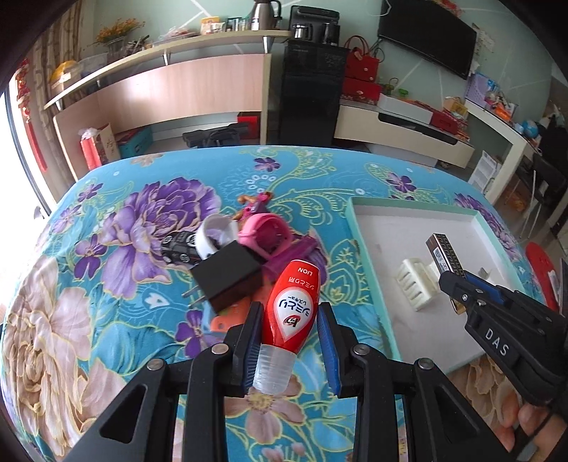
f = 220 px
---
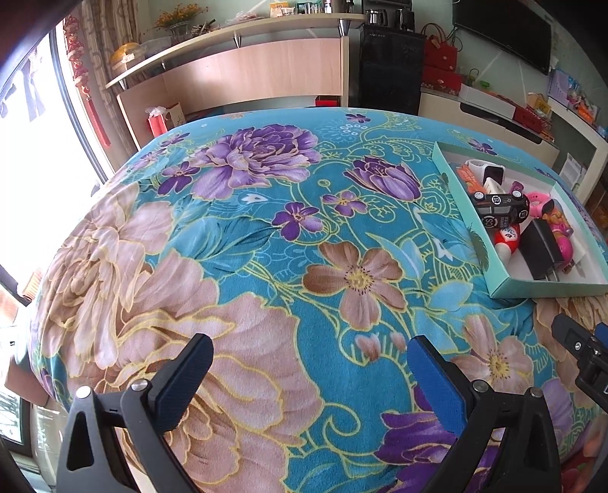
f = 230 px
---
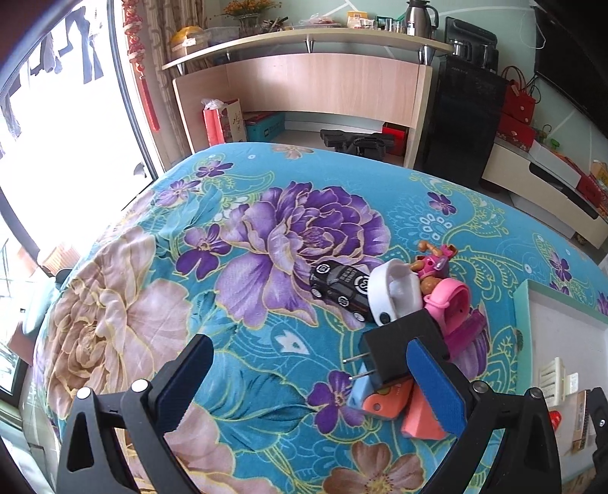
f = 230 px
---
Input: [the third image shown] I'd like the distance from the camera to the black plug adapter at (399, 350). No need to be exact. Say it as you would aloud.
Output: thirteen centimetres
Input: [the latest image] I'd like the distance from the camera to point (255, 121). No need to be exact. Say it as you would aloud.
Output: one hundred twenty-two centimetres
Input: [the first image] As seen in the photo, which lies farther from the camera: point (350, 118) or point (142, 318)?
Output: point (350, 118)
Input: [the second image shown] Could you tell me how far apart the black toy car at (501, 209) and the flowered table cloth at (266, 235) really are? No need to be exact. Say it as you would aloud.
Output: twenty-two centimetres
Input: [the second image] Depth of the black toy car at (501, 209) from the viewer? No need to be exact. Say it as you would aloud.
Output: sixteen centimetres
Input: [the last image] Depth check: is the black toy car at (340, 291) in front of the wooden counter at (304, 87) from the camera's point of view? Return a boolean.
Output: true
